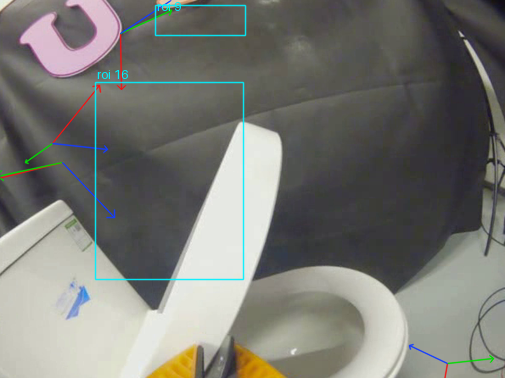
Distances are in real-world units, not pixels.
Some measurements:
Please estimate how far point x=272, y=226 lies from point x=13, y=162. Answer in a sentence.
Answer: It's about 73.3 centimeters.
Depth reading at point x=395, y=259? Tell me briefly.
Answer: Maybe 71.9 centimeters.
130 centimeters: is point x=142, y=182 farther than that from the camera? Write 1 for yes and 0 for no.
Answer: 0
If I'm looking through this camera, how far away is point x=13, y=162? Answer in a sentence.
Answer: I'd estimate 54.9 centimeters.
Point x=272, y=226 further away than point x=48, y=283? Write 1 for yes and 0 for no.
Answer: 1
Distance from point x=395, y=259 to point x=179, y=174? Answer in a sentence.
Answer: That's roughly 65.7 centimeters.
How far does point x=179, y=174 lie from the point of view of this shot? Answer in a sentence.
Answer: It's 66.5 centimeters away.
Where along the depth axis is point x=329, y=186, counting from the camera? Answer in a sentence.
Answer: It's roughly 66.3 centimeters from the lens.
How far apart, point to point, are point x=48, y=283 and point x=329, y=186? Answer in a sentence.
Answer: That's roughly 62.5 centimeters.
